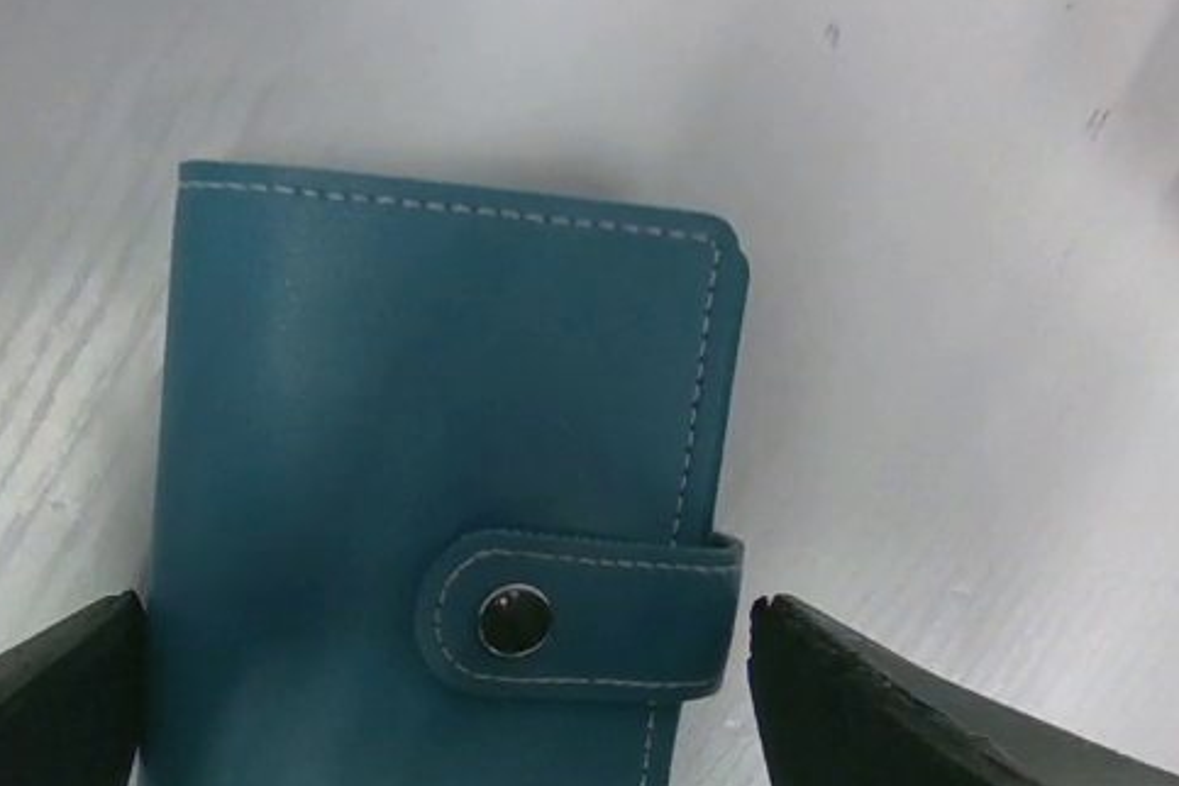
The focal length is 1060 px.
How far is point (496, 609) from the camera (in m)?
0.128
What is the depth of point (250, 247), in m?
0.125
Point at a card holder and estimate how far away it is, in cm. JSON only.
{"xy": [450, 572], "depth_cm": 12.8}
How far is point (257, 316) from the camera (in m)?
0.126
